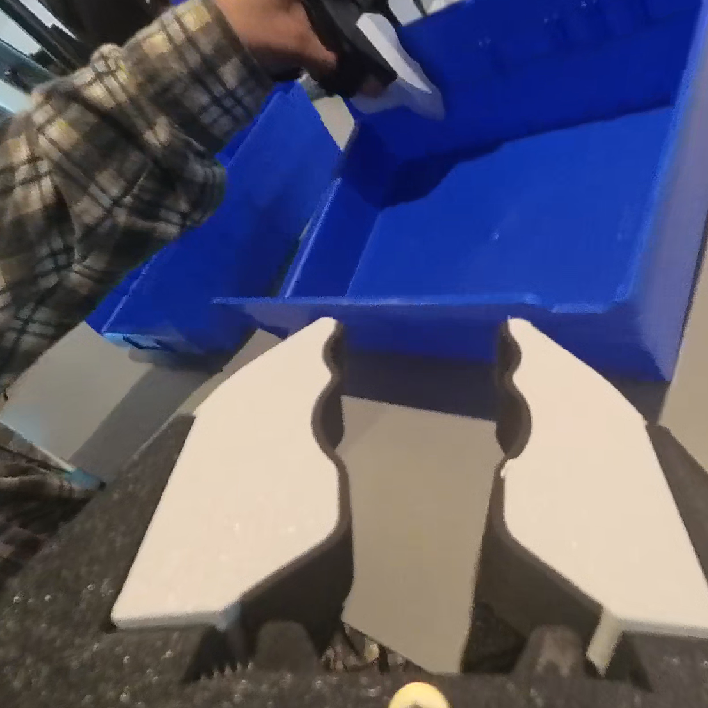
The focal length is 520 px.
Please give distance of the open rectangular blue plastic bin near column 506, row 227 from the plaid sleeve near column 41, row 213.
approx. 316 millimeters

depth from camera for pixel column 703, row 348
approx. 228 millimeters

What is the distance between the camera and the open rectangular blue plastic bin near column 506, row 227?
approx. 348 millimeters

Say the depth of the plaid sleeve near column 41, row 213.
approx. 383 millimeters

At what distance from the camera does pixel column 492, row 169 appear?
approx. 387 millimeters

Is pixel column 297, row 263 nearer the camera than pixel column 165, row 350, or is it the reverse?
pixel column 297, row 263

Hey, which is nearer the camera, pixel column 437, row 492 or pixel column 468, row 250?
pixel column 437, row 492

